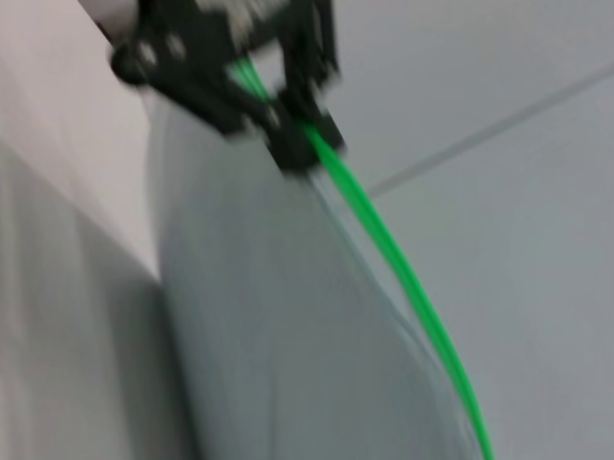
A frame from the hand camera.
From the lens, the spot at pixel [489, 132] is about 0.588 m away.
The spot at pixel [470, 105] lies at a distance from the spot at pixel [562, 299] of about 0.202 m.
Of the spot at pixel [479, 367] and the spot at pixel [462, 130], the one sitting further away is the spot at pixel [462, 130].
